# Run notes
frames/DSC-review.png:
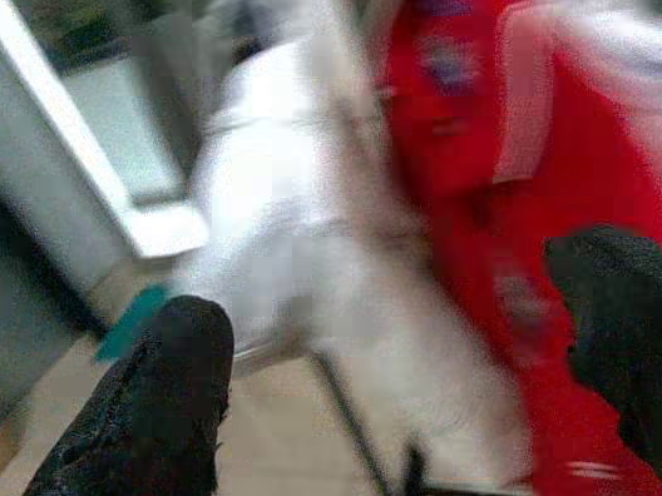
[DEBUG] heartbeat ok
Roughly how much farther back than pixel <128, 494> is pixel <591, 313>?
0.021 m

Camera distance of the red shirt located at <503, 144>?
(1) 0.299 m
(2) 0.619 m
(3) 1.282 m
1

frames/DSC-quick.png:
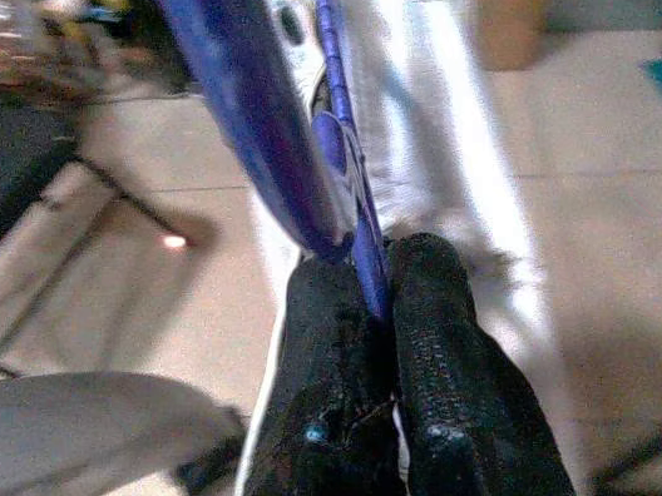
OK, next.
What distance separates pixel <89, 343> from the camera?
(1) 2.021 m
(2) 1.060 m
2

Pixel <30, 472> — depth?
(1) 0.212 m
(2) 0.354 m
2

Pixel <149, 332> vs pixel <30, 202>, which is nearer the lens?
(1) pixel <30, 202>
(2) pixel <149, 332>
1

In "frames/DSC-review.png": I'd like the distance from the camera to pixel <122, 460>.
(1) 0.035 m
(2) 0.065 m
2

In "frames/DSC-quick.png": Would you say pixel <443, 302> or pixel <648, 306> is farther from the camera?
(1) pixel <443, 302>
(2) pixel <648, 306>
2

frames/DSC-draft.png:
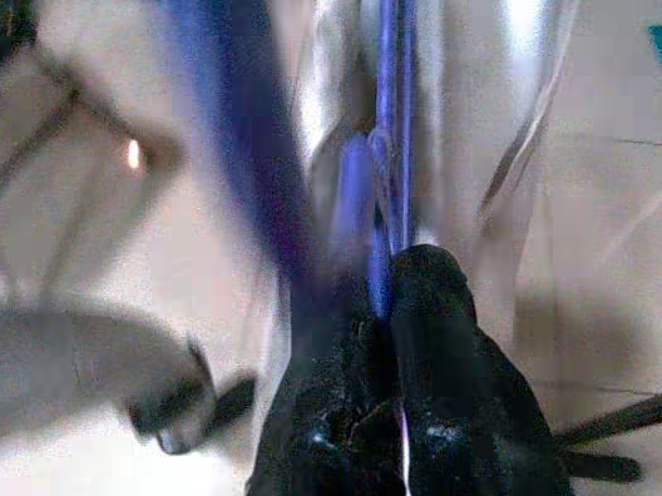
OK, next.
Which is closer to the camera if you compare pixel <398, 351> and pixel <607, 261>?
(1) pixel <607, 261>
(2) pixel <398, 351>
2

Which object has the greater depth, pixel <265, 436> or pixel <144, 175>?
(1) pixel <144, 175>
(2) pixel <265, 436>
1

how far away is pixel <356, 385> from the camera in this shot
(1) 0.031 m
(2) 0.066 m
2

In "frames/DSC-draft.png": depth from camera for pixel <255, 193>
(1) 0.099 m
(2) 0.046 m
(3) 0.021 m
1

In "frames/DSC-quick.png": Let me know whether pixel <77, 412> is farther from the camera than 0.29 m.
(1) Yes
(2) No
1

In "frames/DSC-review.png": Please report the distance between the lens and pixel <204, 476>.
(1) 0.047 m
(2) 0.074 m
2

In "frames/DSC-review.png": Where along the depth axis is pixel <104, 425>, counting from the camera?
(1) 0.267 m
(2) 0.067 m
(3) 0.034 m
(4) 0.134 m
2

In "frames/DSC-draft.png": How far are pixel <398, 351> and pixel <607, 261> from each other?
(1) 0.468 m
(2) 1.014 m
2

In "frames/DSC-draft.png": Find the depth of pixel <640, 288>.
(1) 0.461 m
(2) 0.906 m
2

